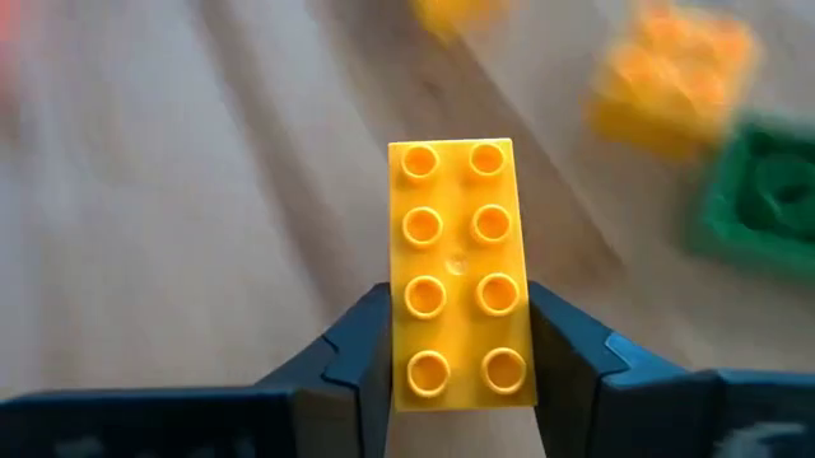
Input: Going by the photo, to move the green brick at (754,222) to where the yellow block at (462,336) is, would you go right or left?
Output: left
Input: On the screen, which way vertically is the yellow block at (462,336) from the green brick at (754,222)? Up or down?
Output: down
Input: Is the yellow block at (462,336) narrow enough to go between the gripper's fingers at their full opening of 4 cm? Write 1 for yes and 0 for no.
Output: 1
